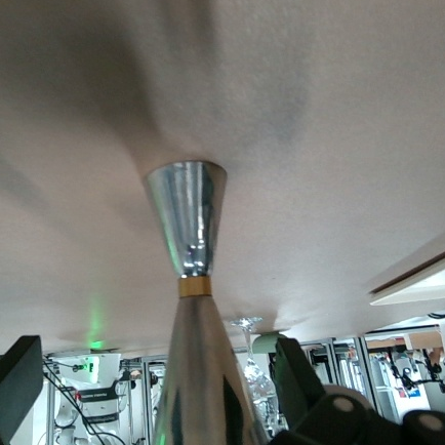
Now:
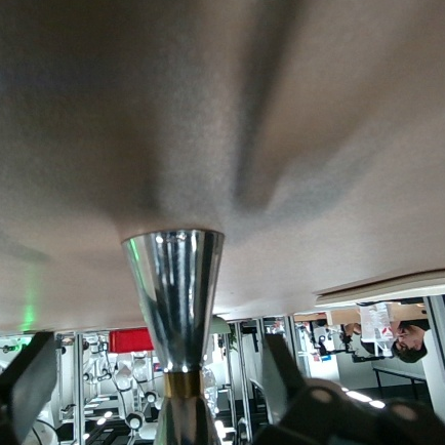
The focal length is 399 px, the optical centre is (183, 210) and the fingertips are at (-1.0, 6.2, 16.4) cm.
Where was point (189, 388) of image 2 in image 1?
[200, 289]
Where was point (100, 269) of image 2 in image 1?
[136, 227]
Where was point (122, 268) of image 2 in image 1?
[153, 226]
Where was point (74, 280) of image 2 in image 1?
[118, 249]
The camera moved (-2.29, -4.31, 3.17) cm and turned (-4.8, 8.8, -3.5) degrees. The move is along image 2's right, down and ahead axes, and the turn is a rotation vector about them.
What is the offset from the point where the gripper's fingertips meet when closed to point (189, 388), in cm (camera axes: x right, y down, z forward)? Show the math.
Match in image 1: (200, 289)
Lens distortion: small
With the camera's turn undone = (200, 289) rotated by (4.8, -8.8, 3.5) degrees = (135, 254)
Shift in y = 254 - 388 = -134 px
Pixels from centre = 254 - 210 = 44 px
Depth = (focal length * move down - pixels from centre * move ahead) / shift = (399 * (-4.31) - 44 * 3.17) / (-134) = (-1719.69 - 139.48) / (-134) = -1859.17 / (-134) = 13.9 cm
Right of the camera = (x - centre x) * depth / focal length = (189 - 183) * 13.9 / 399 = 0.2 cm
Down from the camera = (y - centre y) * depth / focal length = (388 - 210) * 13.9 / 399 = 6.2 cm
Offset = (right, down, depth) - fingertips = (0.2, 6.2, 13.9) - (-1.0, 6.2, 16.4) = (1.2, 0.0, -2.5) cm
Is that point where the fingertips would close? maybe
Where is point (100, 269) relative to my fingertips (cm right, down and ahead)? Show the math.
Match in image 1: (136, 227)
Lens distortion: small
With the camera's turn undone = (136, 227) rotated by (4.8, -8.8, 3.5) degrees = (72, 189)
Shift in y = 189 - 269 = -80 px
Pixels from centre = 189 - 210 = -21 px
Depth = (focal length * move down - pixels from centre * move ahead) / shift = (399 * (-4.31) - (-21) * 3.17) / (-80) = (-1719.69 - (-66.57)) / (-80) = -1653.12 / (-80) = 20.7 cm
Right of the camera = (x - centre x) * depth / focal length = (100 - 183) * 20.7 / 399 = -4.3 cm
Down from the camera = (y - centre y) * depth / focal length = (269 - 210) * 20.7 / 399 = 3.1 cm
Offset = (right, down, depth) - fingertips = (-4.3, 3.1, 20.7) - (-1.0, 6.2, 16.4) = (-3.3, -3.1, 4.3) cm
Is that point where the fingertips would close? no
